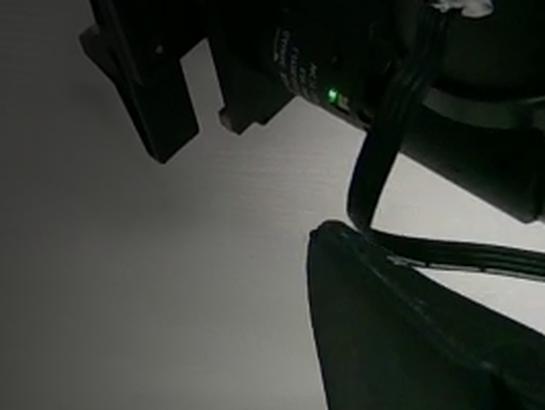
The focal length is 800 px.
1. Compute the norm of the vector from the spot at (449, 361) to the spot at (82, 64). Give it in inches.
13.1 inches
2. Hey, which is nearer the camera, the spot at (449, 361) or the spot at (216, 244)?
the spot at (449, 361)
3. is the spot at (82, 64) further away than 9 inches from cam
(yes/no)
yes
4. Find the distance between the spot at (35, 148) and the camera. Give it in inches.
15.0 inches
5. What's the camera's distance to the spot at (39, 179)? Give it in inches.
15.0 inches
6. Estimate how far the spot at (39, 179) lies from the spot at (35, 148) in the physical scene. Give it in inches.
0.6 inches
